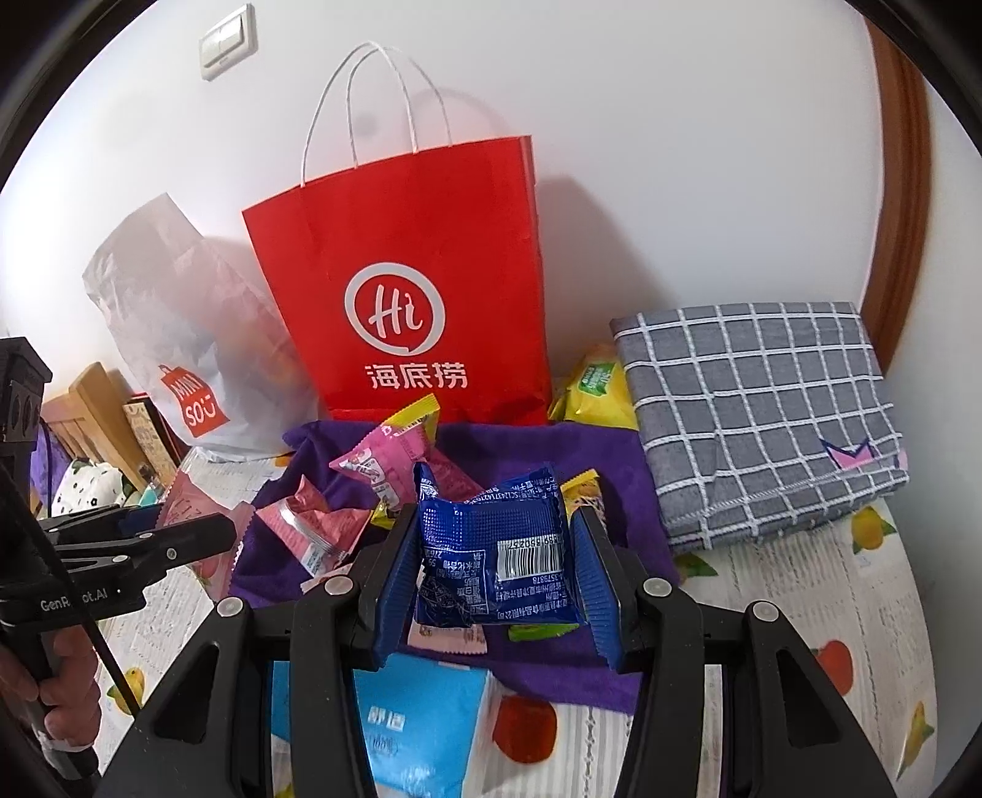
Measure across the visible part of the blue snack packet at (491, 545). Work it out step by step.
Actual size: about 4.3 cm
Opposite edges: (422, 545), (571, 545)
Size in the image = 571 - 422 = 149 px
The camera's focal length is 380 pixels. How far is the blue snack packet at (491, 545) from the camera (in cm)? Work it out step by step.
Distance = focal length * actual size / size in the image = 380 * 4.3 / 149 = 11.0 cm
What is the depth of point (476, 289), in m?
0.260
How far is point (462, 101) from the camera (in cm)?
26.3
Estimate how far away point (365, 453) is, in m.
0.281
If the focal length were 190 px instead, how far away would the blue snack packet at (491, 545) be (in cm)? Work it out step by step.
Distance = focal length * actual size / size in the image = 190 * 4.3 / 149 = 5.5 cm
